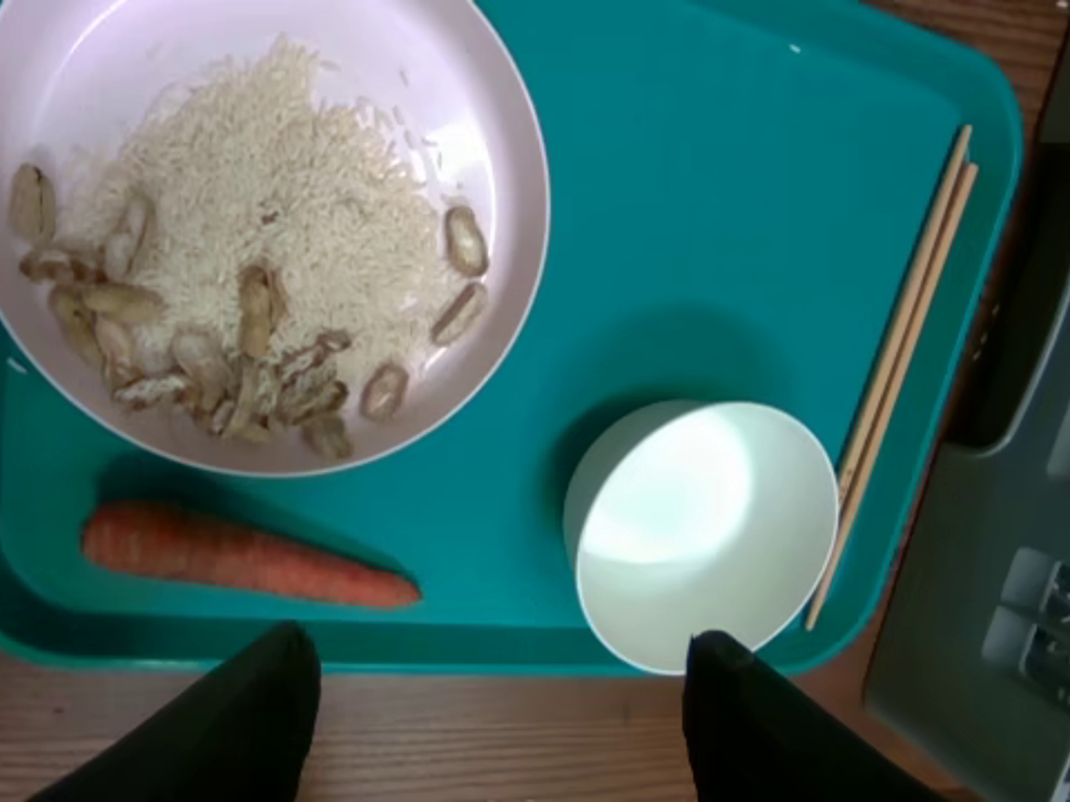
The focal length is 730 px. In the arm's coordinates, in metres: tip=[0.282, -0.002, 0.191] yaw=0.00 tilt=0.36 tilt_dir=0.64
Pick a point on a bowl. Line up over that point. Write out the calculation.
Bowl: at (703, 493)
Going straight down, the gripper lands at: (355, 374)
Gap right in the picture ≈ 0.156 m
Gap up in the picture ≈ -0.064 m
Picture right, in the arm's axes = (cos(yaw), sin(yaw)) = (cos(0.00), sin(0.00)) = (1.000, 0.000)
Picture up, in the arm's axes = (-sin(yaw), cos(yaw)) = (0.000, 1.000)
Move = gap right × picture right + gap up × picture up = 0.156 × (1.000, 0.000) + (-0.064) × (0.000, 1.000) = (0.156, -0.064) m
Goal = tip + move = (0.282, -0.002) + (0.156, -0.064) = (0.438, -0.066) m
Distance to move = √(0.156² + (-0.064)²) = 0.169 m
Lined up before the move (within 0.02 m)? 0.169 ≥ 0.02, so no
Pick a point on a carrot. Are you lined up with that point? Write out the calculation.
Carrot: at (148, 538)
Going straight down, the gripper lands at: (355, 374)
Gap right in the picture ≈ -0.073 m
Gap up in the picture ≈ -0.049 m
Picture right, in the arm's axes = (cos(yaw), sin(yaw)) = (cos(0.00), sin(0.00)) = (1.000, 0.000)
Picture up, in the arm's axes = (-sin(yaw), cos(yaw)) = (0.000, 1.000)
Move = gap right × picture right + gap up × picture up = -0.073 × (1.000, 0.000) + (-0.049) × (0.000, 1.000) = (-0.073, -0.049) m
Goal = tip + move = (0.282, -0.002) + (-0.073, -0.049) = (0.209, -0.051) m
Distance to move = √((-0.073)² + (-0.049)²) = 0.088 m
Lined up (within 0.02 m)? 0.088 ≥ 0.02, so no
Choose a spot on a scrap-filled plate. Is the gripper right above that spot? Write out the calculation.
Scrap-filled plate: at (88, 65)
Going straight down, the gripper lands at: (355, 374)
Gap right in the picture ≈ -0.079 m
Gap up in the picture ≈ 0.103 m
Picture right, in the arm's axes = (cos(yaw), sin(yaw)) = (cos(0.00), sin(0.00)) = (1.000, 0.000)
Picture up, in the arm's axes = (-sin(yaw), cos(yaw)) = (0.000, 1.000)
Move = gap right × picture right + gap up × picture up = -0.079 × (1.000, 0.000) + 0.103 × (0.000, 1.000) = (-0.079, 0.103) m
Goal = tip + move = (0.282, -0.002) + (-0.079, 0.103) = (0.203, 0.101) m
Distance to move = √((-0.079)² + 0.103²) = 0.130 m
Lined up (within 0.02 m)? 0.130 ≥ 0.02, so no
